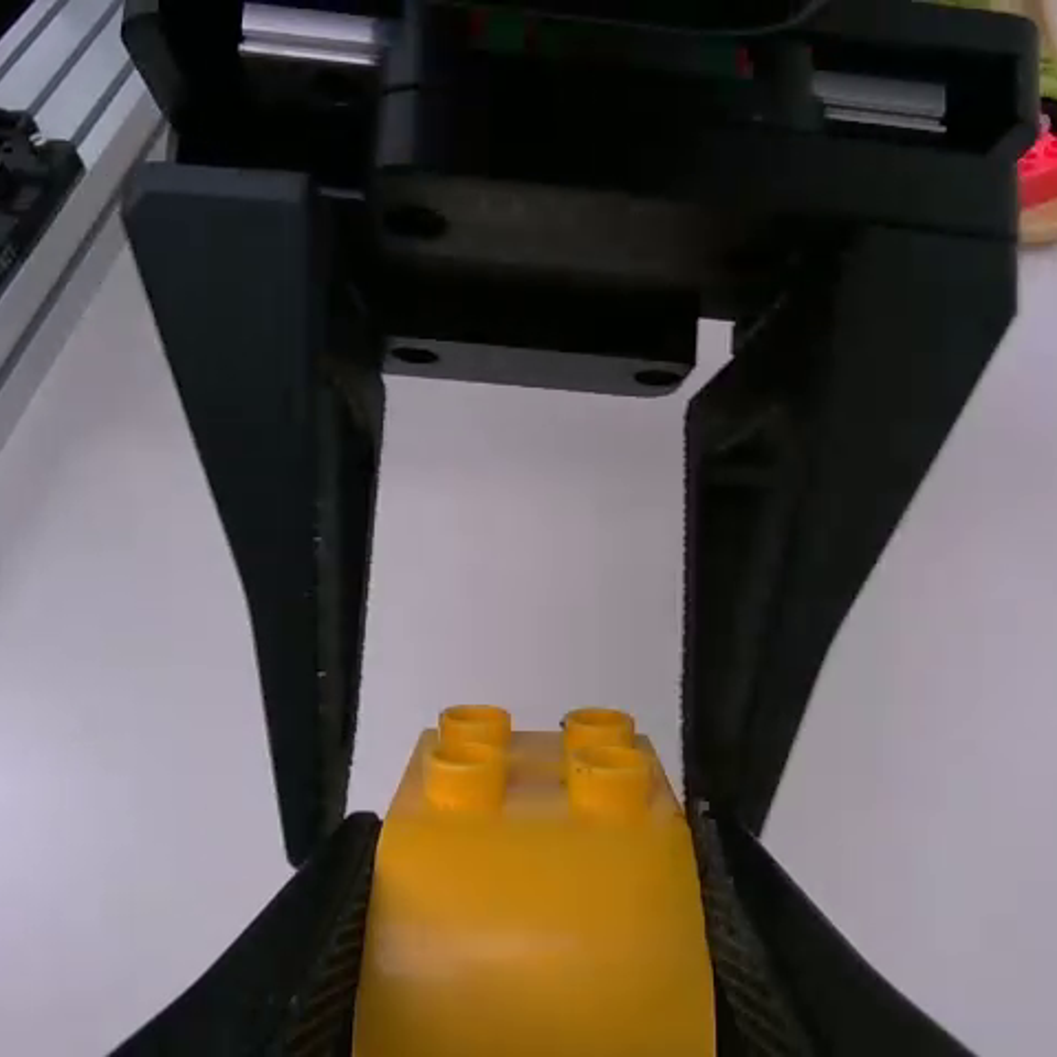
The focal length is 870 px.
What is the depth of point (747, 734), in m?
0.103
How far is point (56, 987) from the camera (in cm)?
25.5
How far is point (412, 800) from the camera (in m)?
0.091
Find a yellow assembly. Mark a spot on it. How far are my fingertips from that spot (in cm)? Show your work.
Where the fingertips would meet: at (532, 855), depth ≈ 9.5 cm
Yellow assembly: at (536, 919), depth ≈ 7.7 cm
Ahead = object depth - fingertip depth = 7.7 - 9.5 = -1.8 cm
Right of the fingertips ≈ 0.0 cm
Down from the fingertips ≈ -0.1 cm
Straight-line distance = √(ahead² + right² + down²) = √((-1.8)² + 0.0² + (-0.1)²) = 1.8 cm
